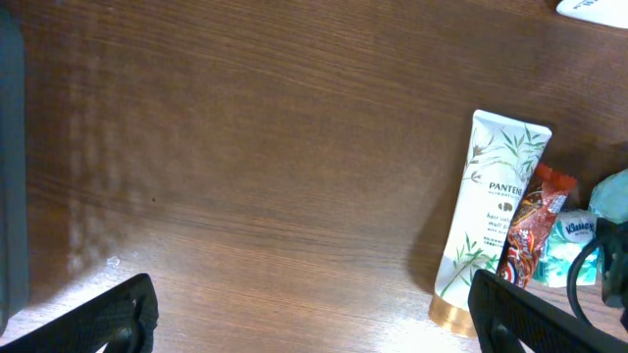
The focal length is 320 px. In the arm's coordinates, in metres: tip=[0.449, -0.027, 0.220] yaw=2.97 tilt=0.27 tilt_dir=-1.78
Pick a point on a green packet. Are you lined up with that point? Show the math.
Green packet: at (572, 233)
Spot straight below the gripper: (312, 167)
Offset right in the picture ~ 0.251 m
Offset up in the picture ~ -0.057 m
Picture right, in the arm's axes = (cos(yaw), sin(yaw)) = (cos(2.97), sin(2.97)) = (-0.985, 0.171)
Picture up, in the arm's axes = (-sin(yaw), cos(yaw)) = (-0.171, -0.985)
Move = offset right * picture right + offset up * picture up = 0.251 * (-0.985, 0.171) + (-0.057) * (-0.171, -0.985) = (-0.237, 0.099) m
Target = tip + move = (0.449, -0.027) + (-0.237, 0.099) = (0.212, 0.072) m
Length of the move = sqrt((-0.237)**2 + 0.099**2) = 0.257 m
Lined up (within 0.02 m)? 0.257 >= 0.02, so no
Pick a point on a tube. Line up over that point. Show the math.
Tube: at (508, 141)
Spot straight below the gripper: (312, 167)
Offset right in the picture ~ 0.184 m
Offset up in the picture ~ 0.030 m
Picture right, in the arm's axes = (cos(yaw), sin(yaw)) = (cos(2.97), sin(2.97)) = (-0.985, 0.171)
Picture up, in the arm's axes = (-sin(yaw), cos(yaw)) = (-0.171, -0.985)
Move = offset right * picture right + offset up * picture up = 0.184 * (-0.985, 0.171) + 0.030 * (-0.171, -0.985) = (-0.186, 0.002) m
Target = tip + move = (0.449, -0.027) + (-0.186, 0.002) = (0.263, -0.025) m
Length of the move = sqrt((-0.186)**2 + 0.002**2) = 0.186 m
Lined up to begin with (within 0.02 m)? 0.186 >= 0.02, so no
